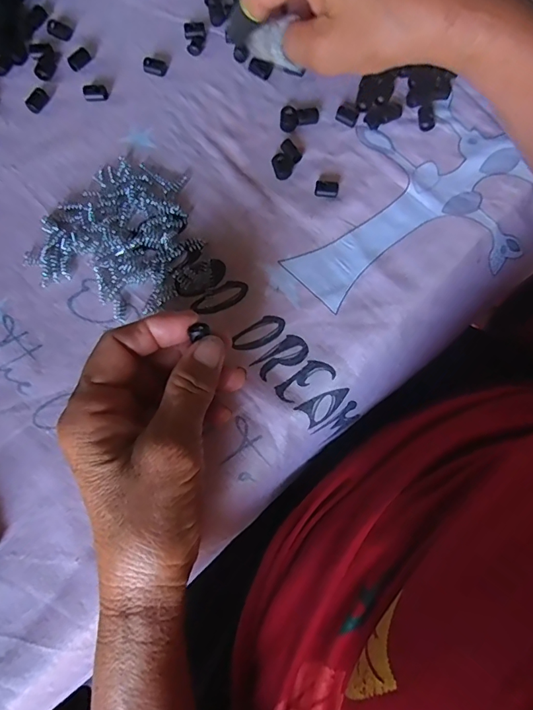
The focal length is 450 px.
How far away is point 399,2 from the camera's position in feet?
0.75

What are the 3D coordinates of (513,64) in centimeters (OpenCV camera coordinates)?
(12.8, -15.1, 23.9)

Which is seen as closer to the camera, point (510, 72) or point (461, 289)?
point (510, 72)

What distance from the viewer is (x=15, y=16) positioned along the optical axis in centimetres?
32.5

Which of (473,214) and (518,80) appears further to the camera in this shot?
(473,214)

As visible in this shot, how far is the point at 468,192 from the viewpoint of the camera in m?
0.30

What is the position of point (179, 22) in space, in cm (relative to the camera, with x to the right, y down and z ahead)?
(-6.4, -24.4, 33.3)

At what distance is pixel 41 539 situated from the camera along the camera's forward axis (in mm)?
238

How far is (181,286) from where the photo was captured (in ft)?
0.91

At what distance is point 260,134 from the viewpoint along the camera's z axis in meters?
0.31

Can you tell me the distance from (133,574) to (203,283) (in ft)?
0.55

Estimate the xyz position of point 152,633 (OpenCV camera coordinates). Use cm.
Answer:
(-4.6, 11.3, 17.8)

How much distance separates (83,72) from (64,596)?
340 millimetres

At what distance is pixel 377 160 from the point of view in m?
0.31

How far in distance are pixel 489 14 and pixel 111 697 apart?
1.162 ft

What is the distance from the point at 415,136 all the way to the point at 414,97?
29mm

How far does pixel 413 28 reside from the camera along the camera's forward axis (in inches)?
9.29

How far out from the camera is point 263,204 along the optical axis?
0.30 meters

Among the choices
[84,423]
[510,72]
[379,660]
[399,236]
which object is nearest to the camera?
[379,660]

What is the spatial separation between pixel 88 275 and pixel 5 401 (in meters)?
0.09

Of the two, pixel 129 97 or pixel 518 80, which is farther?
pixel 129 97

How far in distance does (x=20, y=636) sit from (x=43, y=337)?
0.530 feet

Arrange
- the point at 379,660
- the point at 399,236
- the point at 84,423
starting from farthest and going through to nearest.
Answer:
the point at 399,236
the point at 84,423
the point at 379,660
